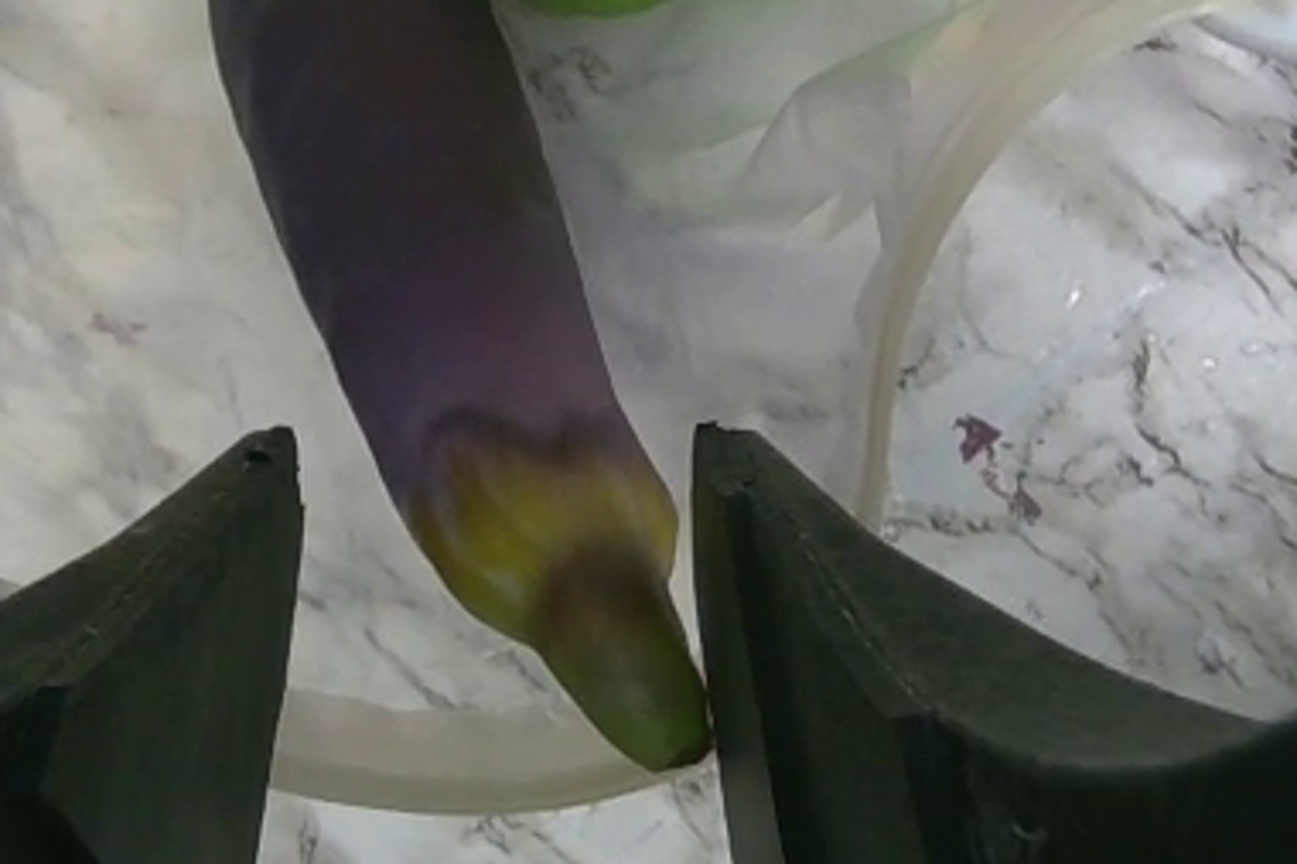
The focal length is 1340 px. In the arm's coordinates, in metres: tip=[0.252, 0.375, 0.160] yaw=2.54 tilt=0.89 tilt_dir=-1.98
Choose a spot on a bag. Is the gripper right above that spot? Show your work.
Bag: pixel (1, 247)
Going straight down, the gripper lands at: (504, 456)
Gap right in the picture ≈ -0.171 m
Gap up in the picture ≈ 0.030 m
Picture right, in the arm's axes = (cos(yaw), sin(yaw)) = (cos(2.54), sin(2.54)) = (-0.824, 0.566)
Picture up, in the arm's axes = (-sin(yaw), cos(yaw)) = (-0.566, -0.824)
Move = gap right · picture right + gap up · picture up = -0.171 · (-0.824, 0.566) + 0.030 · (-0.566, -0.824) = (0.124, -0.122) m
Target = tip + move = (0.252, 0.375) + (0.124, -0.122) = (0.376, 0.253) m
Length of the move = √(0.124² + (-0.122)²) = 0.174 m
Lined up (within 0.02 m)? 0.174 ≥ 0.02, so no
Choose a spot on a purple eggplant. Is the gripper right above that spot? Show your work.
Purple eggplant: pixel (373, 83)
Going straight down, the gripper lands at: (504, 456)
Gap right in the picture ≈ -0.031 m
Gap up in the picture ≈ 0.049 m
Picture right, in the arm's axes = (cos(yaw), sin(yaw)) = (cos(2.54), sin(2.54)) = (-0.824, 0.566)
Picture up, in the arm's axes = (-sin(yaw), cos(yaw)) = (-0.566, -0.824)
Move = gap right · picture right + gap up · picture up = -0.031 · (-0.824, 0.566) + 0.049 · (-0.566, -0.824) = (-0.002, -0.058) m
Target = tip + move = (0.252, 0.375) + (-0.002, -0.058) = (0.250, 0.317) m
Length of the move = √((-0.002)² + (-0.058)²) = 0.058 m
Lined up (within 0.02 m)? 0.058 ≥ 0.02, so no
